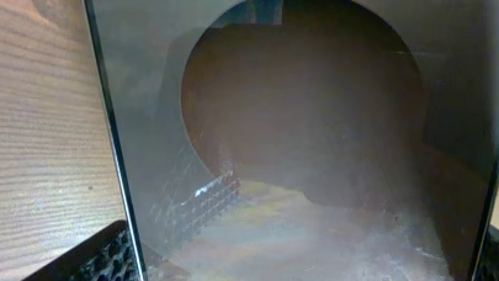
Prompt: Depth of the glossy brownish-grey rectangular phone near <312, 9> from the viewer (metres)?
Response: Approximately 0.07 metres.

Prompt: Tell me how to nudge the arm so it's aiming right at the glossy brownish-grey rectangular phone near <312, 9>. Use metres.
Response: Right: 0.00 metres, up: 0.06 metres.

